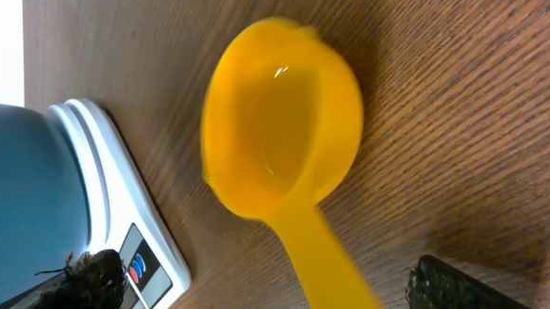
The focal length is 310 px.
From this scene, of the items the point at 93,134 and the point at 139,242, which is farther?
the point at 93,134

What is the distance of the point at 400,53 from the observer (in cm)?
10.0

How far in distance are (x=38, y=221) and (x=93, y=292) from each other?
0.171m

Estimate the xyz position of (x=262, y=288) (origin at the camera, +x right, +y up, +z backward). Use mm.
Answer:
(-7, -75, -169)

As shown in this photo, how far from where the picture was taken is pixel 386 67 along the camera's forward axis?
0.103 m

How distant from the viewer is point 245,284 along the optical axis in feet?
0.585

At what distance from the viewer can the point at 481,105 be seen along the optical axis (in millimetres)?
87

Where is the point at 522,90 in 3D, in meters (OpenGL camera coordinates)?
(0.065, 0.017, -0.081)

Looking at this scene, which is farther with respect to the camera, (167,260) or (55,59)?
(55,59)

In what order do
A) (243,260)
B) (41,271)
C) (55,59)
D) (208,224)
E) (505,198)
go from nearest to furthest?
1. (505,198)
2. (243,260)
3. (208,224)
4. (41,271)
5. (55,59)

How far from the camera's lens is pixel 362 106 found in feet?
0.359

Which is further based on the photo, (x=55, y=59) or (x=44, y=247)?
(x=55, y=59)

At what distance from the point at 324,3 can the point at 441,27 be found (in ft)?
0.143

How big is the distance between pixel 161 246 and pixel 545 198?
0.683 ft

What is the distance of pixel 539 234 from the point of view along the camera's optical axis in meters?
0.083

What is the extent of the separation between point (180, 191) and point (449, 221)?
0.168 m

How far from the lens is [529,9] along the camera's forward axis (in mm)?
77

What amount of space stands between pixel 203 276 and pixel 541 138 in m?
0.198

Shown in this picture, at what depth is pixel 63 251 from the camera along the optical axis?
0.229 m

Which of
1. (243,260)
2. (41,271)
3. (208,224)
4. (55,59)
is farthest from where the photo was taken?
(55,59)

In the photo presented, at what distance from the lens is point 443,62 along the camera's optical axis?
92 mm

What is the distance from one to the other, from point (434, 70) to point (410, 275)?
0.215 feet

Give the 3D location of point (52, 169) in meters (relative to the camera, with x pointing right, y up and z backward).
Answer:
(-0.160, -0.011, -0.216)
